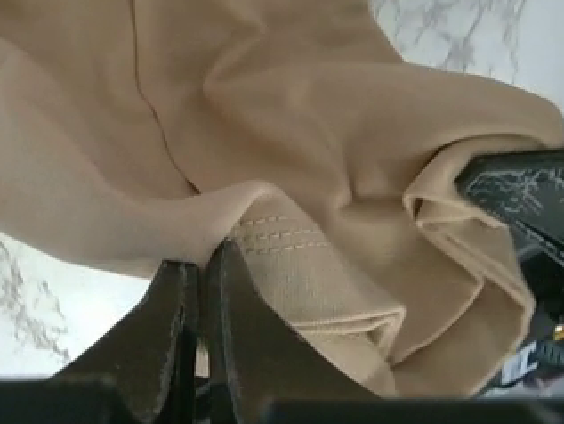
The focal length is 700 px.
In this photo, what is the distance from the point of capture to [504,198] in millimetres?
200

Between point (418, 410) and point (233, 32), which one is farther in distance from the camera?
point (233, 32)

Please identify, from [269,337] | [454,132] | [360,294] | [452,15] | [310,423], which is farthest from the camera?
[452,15]

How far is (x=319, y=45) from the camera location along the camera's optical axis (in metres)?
0.284

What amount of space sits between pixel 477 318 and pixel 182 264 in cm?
11.5

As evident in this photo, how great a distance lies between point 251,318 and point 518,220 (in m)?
0.124

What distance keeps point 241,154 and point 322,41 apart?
0.071 metres

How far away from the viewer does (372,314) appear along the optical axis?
16.7 centimetres

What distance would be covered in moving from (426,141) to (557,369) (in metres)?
0.428

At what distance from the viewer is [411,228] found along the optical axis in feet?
0.705

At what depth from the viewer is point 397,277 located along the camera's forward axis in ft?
0.697

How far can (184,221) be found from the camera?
143 mm

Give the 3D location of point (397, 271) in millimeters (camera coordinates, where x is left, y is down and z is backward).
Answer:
(-34, 17, -214)

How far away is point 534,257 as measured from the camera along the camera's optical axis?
0.489 meters

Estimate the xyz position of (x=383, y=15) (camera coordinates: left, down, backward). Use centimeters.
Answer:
(-4.7, -9.3, -32.9)

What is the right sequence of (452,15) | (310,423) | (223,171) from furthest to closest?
(452,15), (223,171), (310,423)

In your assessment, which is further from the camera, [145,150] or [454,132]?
[145,150]

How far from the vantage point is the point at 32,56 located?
227mm

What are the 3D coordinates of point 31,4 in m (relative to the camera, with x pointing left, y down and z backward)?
(0.085, -0.070, -0.224)

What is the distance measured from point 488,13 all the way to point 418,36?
50 mm

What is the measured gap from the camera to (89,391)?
35 mm

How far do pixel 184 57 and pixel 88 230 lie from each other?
12.0 centimetres

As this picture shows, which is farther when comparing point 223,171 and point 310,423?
point 223,171
